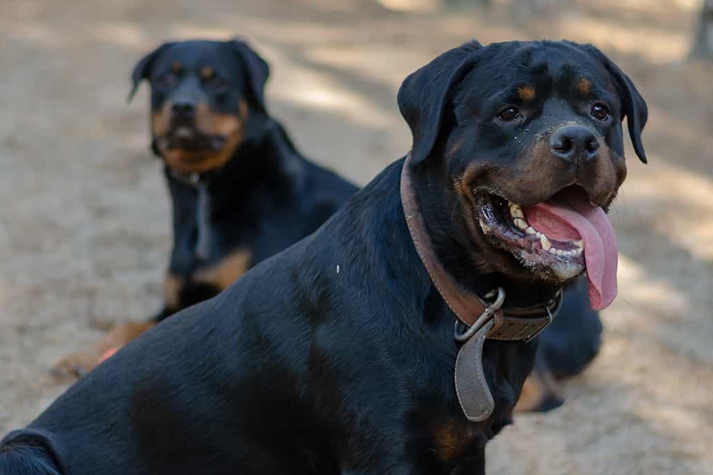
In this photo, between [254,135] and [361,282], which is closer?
[361,282]

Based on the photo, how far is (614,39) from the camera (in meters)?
14.6

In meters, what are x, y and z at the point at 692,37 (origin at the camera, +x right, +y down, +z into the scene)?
(4.24, -2.54, 14.45)

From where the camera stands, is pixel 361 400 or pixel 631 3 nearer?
pixel 361 400

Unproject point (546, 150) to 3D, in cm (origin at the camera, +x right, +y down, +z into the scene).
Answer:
(51, -24, 309)

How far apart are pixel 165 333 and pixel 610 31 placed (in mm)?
12759

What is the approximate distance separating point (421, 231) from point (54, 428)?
1424 millimetres

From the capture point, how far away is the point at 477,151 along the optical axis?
3.19 metres

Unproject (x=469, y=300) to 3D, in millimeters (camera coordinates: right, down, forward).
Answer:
(312, 176, 3169)

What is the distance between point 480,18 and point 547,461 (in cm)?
1149

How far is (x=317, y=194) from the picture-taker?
5.95 meters

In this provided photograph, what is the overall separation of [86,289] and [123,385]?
375 cm

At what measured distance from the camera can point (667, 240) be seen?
328 inches

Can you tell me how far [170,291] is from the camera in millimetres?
5948

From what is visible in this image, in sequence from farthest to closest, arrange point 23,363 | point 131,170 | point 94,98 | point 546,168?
1. point 94,98
2. point 131,170
3. point 23,363
4. point 546,168

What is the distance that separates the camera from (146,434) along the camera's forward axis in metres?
3.52

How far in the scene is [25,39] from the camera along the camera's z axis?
1459 cm

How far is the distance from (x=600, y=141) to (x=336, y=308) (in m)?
0.87

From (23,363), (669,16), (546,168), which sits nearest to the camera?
(546,168)

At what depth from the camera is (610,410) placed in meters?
5.79

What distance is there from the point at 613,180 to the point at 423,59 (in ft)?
34.7

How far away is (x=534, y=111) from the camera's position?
3256 millimetres

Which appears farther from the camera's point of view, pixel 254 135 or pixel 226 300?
pixel 254 135
